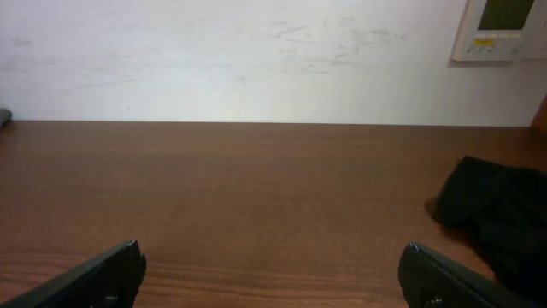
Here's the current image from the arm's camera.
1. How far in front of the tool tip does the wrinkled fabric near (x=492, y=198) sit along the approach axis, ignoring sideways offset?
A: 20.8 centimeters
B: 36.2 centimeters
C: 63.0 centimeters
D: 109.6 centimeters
A: 20.8 centimeters
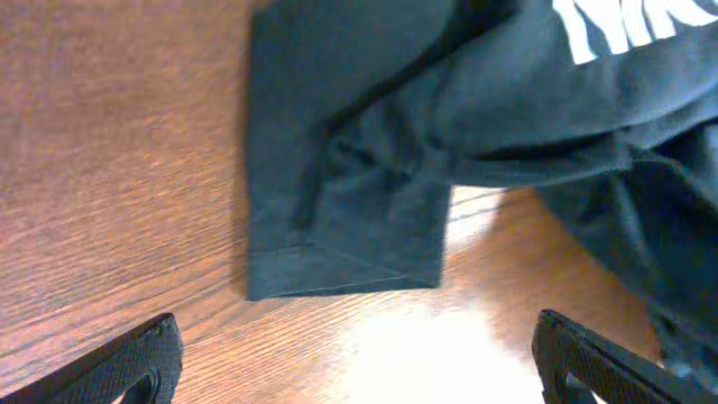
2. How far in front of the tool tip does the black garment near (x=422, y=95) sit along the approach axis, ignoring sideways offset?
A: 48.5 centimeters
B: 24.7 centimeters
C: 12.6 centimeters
C: 12.6 centimeters
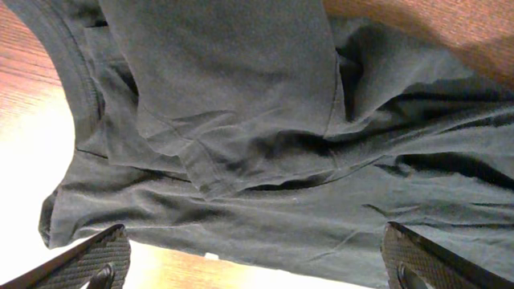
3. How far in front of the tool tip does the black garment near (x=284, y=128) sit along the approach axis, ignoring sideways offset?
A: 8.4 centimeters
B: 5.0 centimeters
A: 8.4 centimeters
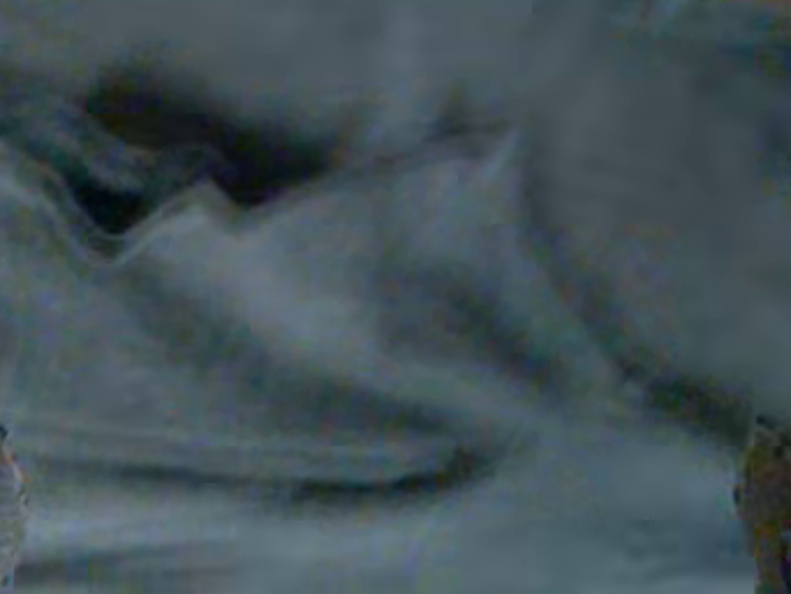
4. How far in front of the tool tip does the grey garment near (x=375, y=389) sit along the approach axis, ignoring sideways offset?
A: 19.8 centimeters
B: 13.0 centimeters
B: 13.0 centimeters
